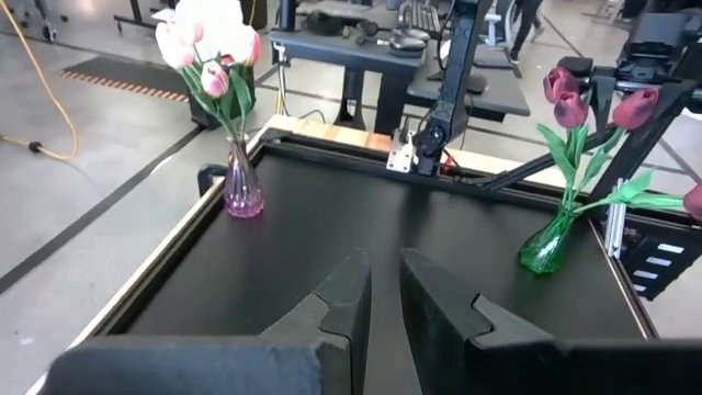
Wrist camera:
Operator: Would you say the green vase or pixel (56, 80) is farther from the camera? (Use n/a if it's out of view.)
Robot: pixel (56, 80)
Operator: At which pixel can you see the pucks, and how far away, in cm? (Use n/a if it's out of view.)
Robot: n/a
